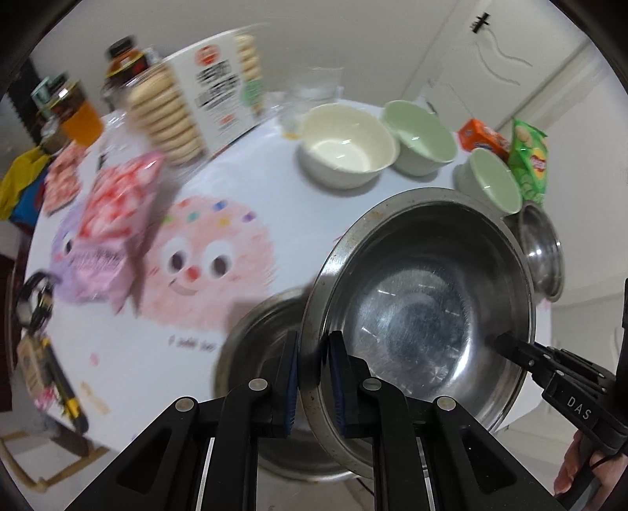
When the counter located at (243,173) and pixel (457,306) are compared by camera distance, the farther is the counter located at (243,173).
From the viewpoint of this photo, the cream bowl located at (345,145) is 30.7 cm away.
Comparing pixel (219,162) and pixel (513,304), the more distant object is pixel (219,162).
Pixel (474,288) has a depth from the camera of 17.0 cm.
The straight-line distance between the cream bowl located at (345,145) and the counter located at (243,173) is 14.8 cm.
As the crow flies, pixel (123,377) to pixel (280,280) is 22.3 cm.
